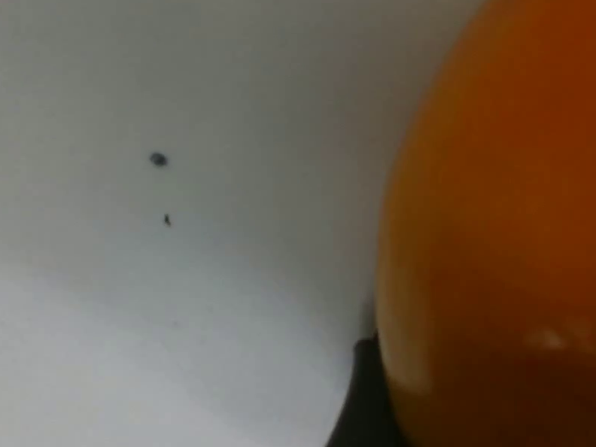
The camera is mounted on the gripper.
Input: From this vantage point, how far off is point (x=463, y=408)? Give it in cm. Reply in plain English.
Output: It's about 8.0 centimeters away.
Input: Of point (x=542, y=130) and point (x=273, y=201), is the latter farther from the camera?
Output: Yes.
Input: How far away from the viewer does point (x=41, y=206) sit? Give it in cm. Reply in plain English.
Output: About 11.6 centimeters.
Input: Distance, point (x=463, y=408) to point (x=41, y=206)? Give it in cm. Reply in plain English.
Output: About 7.6 centimeters.
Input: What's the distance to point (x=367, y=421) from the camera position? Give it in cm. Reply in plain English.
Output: Close to 8.8 centimeters.
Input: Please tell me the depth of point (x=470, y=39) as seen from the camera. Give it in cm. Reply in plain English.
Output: That's 8.9 centimeters.
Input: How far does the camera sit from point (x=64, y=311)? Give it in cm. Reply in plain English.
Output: Looks like 12.2 centimeters.
